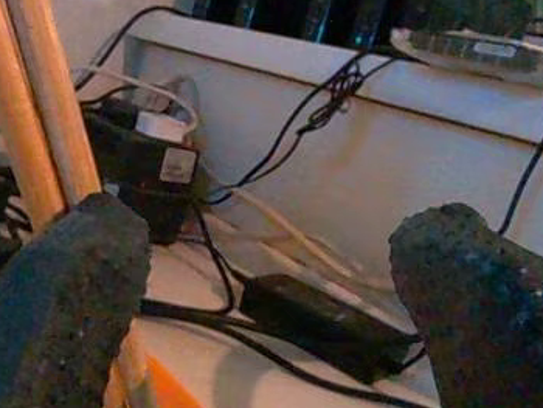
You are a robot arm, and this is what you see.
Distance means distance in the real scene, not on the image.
- How far is it from the point at 86,402 over to the point at 405,87? Answer in a sentence.
- Going straight from the point at 86,402 to the point at 405,87 covers 44.6 centimetres.
- depth of the point at 405,87
Answer in a sentence.
- The range from the camera to the point at 405,87 is 48.2 centimetres.
- Less than 40 centimetres from the camera: is that where the point at 185,295 is? Return a boolean.
- False
